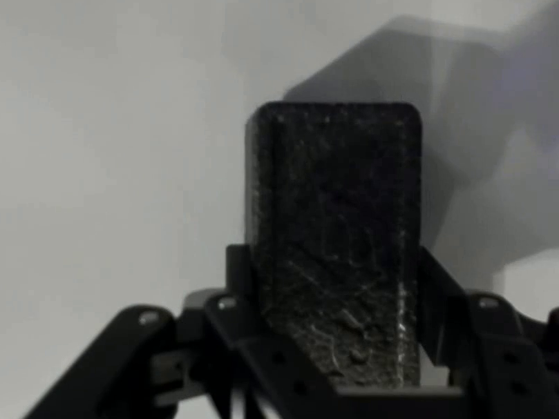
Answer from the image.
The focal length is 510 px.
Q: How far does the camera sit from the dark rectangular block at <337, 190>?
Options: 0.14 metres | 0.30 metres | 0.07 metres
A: 0.14 metres
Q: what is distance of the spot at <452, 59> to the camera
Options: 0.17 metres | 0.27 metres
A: 0.17 metres
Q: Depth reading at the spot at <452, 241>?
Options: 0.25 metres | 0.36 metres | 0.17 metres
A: 0.17 metres
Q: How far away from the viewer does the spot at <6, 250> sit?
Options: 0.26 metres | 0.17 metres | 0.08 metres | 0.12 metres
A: 0.17 metres
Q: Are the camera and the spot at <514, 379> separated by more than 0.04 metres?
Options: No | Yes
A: Yes
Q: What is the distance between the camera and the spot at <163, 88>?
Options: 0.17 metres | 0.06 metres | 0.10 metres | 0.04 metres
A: 0.17 metres
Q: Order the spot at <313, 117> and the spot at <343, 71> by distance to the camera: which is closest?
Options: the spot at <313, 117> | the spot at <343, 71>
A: the spot at <313, 117>
